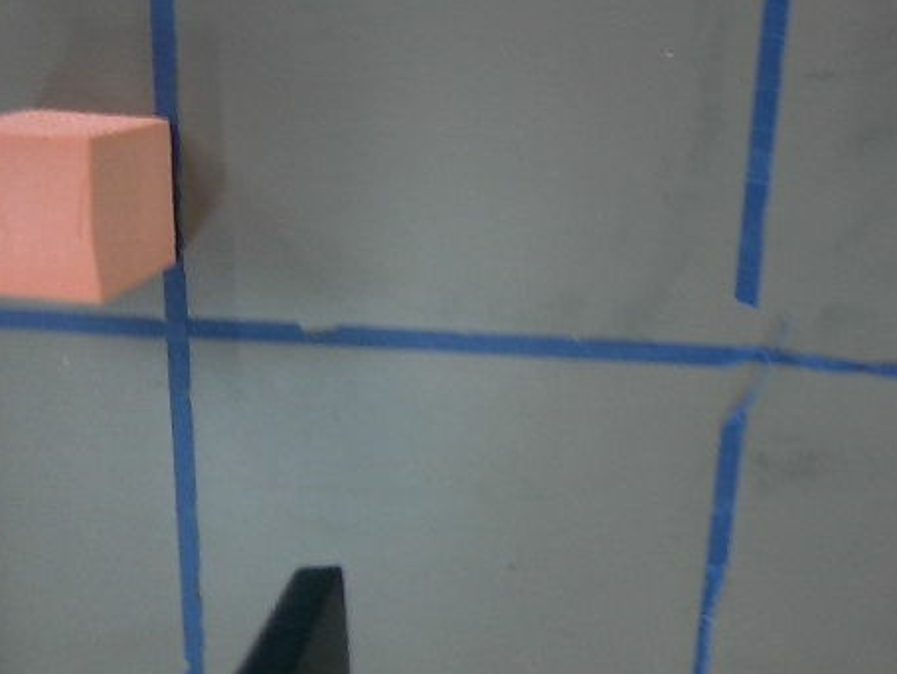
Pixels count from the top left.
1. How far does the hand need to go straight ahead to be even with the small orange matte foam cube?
17.1 cm
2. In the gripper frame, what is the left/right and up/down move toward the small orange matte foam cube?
left 18.9 cm, up 6.1 cm
